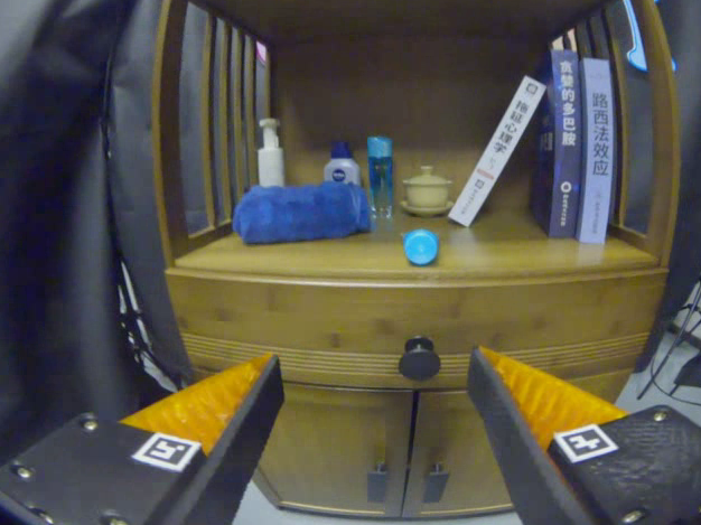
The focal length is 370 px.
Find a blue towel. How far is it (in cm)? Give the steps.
Position in the image: (300, 212)
Edges: (233, 216), (370, 208)
Span in the image = sqrt((370 - 233)^2 + (216 - 208)^2) = 137 px
Real span ≈ 16.9 cm
Distance = focal length * real span / span in the image = 370 * 16.9 / 137 = 45.6 cm
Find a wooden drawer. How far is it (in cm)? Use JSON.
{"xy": [569, 326], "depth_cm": 31.9}
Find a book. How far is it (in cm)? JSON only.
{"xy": [514, 122], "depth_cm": 45.2}
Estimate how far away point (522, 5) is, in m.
0.416
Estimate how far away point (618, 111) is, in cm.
37.5
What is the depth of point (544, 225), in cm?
46.0
